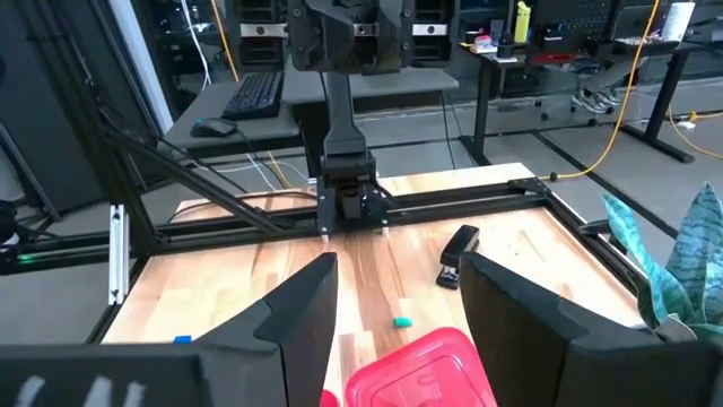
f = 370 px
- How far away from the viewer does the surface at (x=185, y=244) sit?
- 24.8 inches
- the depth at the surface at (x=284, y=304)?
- 2.8 inches
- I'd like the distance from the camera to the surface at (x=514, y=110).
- 140.3 inches
